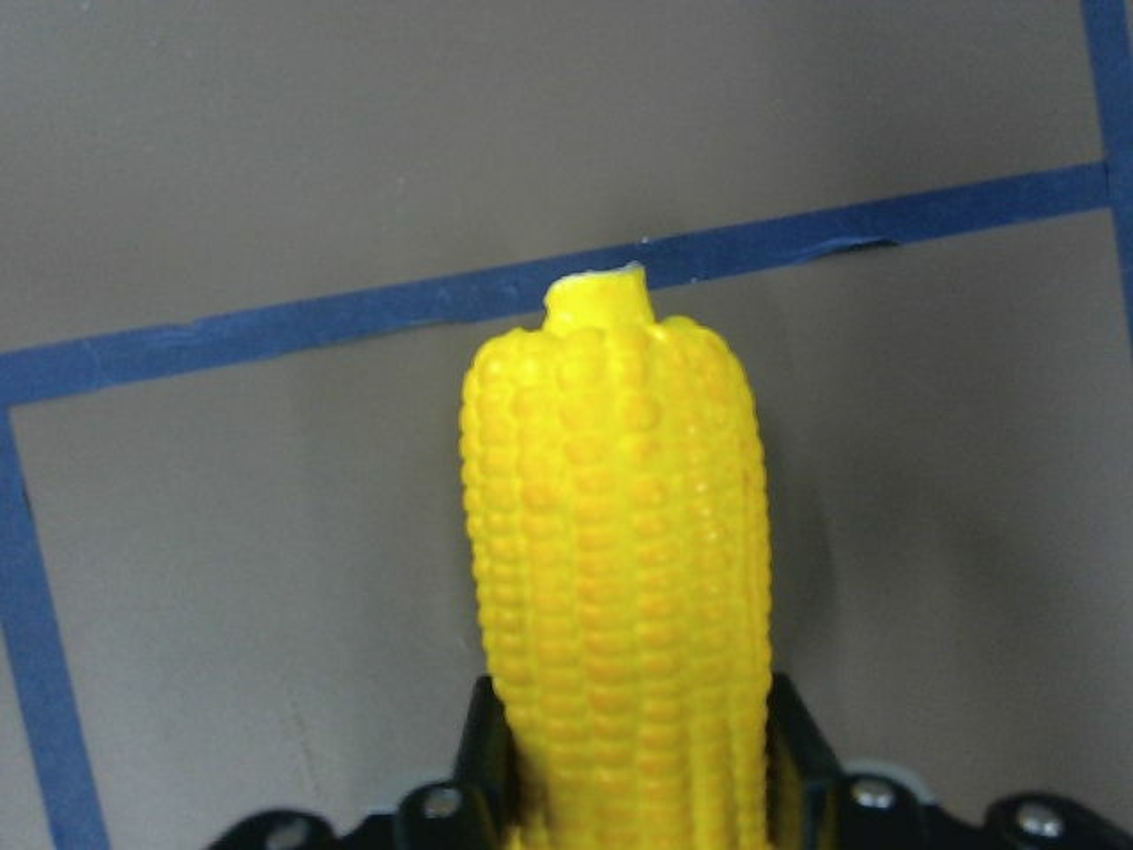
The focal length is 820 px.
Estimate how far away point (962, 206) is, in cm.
17.1
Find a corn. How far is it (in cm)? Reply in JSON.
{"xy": [615, 503], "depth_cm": 12.1}
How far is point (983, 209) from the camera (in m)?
0.171
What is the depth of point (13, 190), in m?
0.150
